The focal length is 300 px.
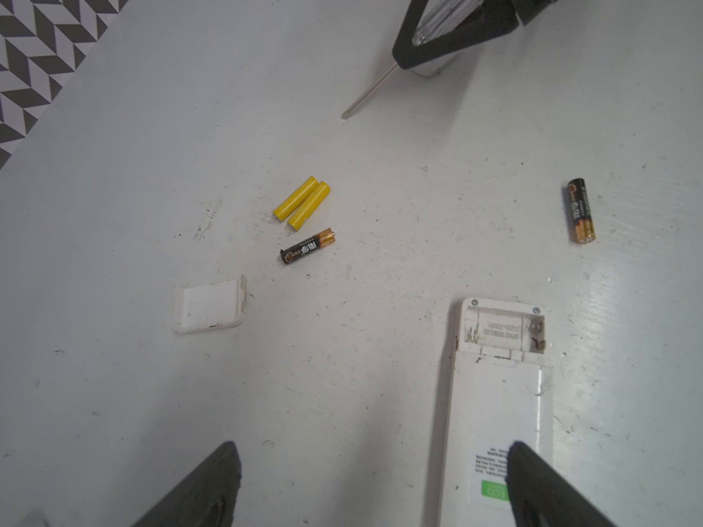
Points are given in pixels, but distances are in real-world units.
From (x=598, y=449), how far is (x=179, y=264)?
321 millimetres

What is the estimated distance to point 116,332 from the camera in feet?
0.832

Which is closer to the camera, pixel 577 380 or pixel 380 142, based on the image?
pixel 577 380

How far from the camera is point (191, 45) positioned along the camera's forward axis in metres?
0.376

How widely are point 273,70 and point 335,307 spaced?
253 millimetres

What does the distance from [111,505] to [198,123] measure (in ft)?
1.028

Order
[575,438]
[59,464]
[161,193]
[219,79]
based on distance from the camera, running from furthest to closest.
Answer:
[219,79], [161,193], [59,464], [575,438]

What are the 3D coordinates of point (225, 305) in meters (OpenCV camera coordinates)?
(-0.098, 0.033, 0.238)

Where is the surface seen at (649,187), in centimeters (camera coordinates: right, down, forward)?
(20.6, -5.0, 19.8)

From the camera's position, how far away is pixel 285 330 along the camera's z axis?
0.219 m

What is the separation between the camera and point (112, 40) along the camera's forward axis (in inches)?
16.56

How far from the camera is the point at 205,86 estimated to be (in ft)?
1.130

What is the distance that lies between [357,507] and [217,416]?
0.111m

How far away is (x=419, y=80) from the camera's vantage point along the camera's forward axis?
0.277 m

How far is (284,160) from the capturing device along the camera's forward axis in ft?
0.918

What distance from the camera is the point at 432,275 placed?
0.685ft

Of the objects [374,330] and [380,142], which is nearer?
[374,330]

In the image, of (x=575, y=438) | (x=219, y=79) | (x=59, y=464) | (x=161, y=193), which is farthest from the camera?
(x=219, y=79)

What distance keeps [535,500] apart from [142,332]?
0.281 m

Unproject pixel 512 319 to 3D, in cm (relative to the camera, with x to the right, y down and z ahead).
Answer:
(10.5, 3.4, 18.4)

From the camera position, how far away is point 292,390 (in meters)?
0.202

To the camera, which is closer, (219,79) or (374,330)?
(374,330)

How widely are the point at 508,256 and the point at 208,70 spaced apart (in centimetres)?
36.0
